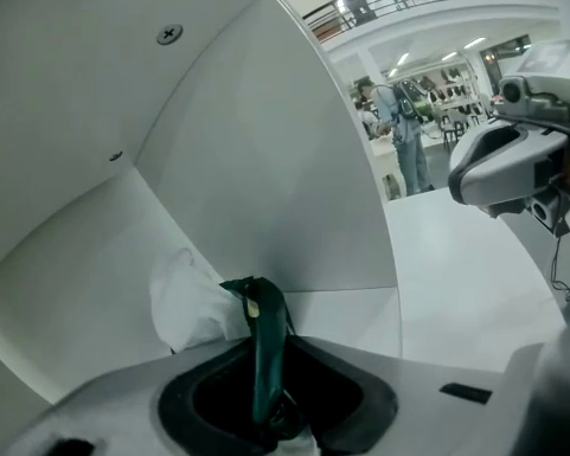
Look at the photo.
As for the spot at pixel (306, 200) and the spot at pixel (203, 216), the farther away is the spot at pixel (203, 216).
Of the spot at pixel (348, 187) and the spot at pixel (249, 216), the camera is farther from the spot at pixel (249, 216).
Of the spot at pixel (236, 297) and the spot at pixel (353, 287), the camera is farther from the spot at pixel (353, 287).
